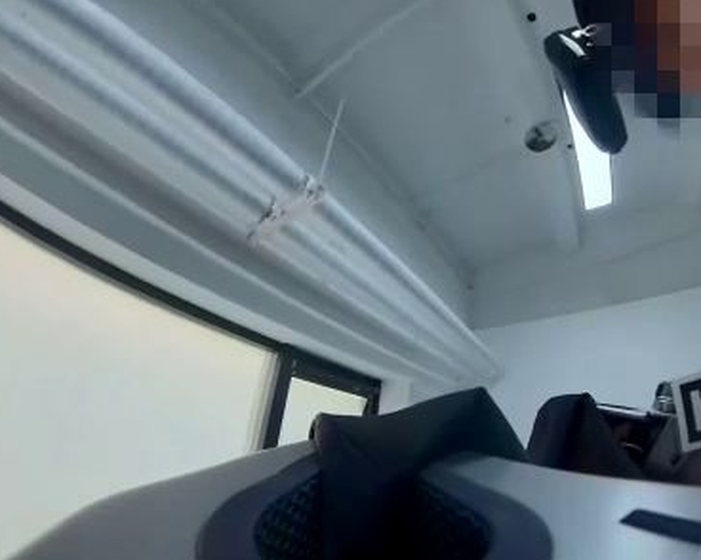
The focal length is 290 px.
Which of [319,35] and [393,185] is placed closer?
[319,35]

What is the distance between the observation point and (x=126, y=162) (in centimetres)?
88.3

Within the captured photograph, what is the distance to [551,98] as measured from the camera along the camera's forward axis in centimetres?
150.4

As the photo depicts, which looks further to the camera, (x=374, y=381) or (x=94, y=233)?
(x=374, y=381)

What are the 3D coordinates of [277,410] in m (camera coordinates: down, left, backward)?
(0.711, 0.404, -1.457)

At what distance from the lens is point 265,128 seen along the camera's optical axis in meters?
1.370

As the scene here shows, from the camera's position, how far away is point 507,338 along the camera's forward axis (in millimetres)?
2590

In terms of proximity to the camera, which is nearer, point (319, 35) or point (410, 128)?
point (319, 35)

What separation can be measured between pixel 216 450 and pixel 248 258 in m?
0.968

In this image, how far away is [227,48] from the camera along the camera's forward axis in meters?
1.267

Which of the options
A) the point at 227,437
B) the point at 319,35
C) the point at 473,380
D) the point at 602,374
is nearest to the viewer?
the point at 227,437

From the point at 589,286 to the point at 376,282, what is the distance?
237.2 centimetres

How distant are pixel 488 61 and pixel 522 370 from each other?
8.140 feet

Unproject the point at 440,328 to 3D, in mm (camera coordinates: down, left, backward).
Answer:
(290, -544, -1664)

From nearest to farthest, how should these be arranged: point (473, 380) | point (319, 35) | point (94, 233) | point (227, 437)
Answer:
point (94, 233)
point (227, 437)
point (319, 35)
point (473, 380)

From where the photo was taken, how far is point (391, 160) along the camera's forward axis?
219.3 centimetres

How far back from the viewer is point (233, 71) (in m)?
1.270

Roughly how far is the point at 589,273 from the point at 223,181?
3.135 metres

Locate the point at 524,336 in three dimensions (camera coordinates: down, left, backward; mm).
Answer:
(532, -1685, -2491)

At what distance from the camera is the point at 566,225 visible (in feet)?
7.516

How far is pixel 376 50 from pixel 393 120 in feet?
1.665

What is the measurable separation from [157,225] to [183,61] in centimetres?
79.5

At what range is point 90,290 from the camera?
3.278 feet
